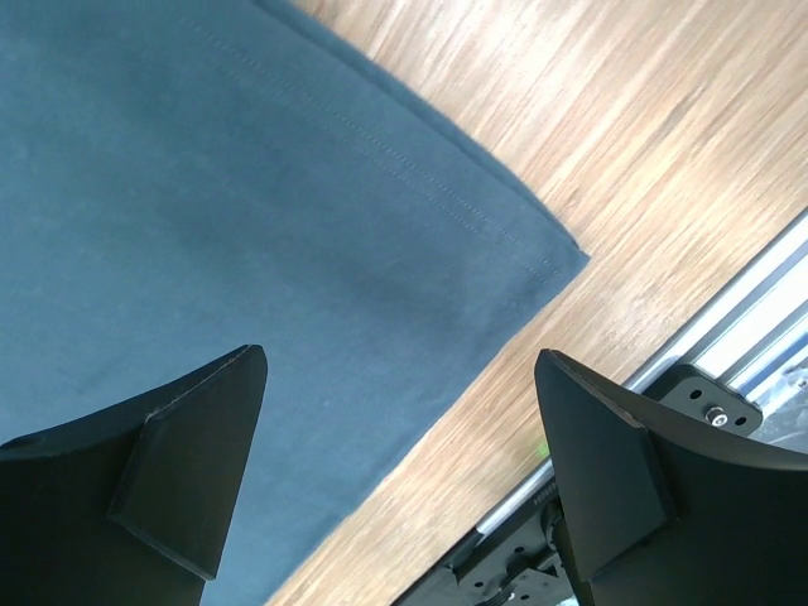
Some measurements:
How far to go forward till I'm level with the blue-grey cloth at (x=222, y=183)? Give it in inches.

2.5

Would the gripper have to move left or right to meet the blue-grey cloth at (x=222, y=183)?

left

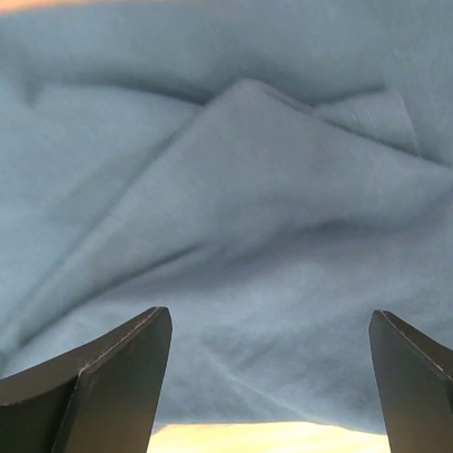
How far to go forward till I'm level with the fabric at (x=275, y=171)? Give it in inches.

3.8

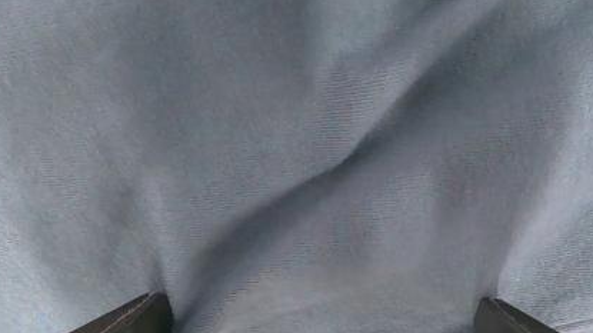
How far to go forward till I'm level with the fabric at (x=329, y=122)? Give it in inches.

0.9

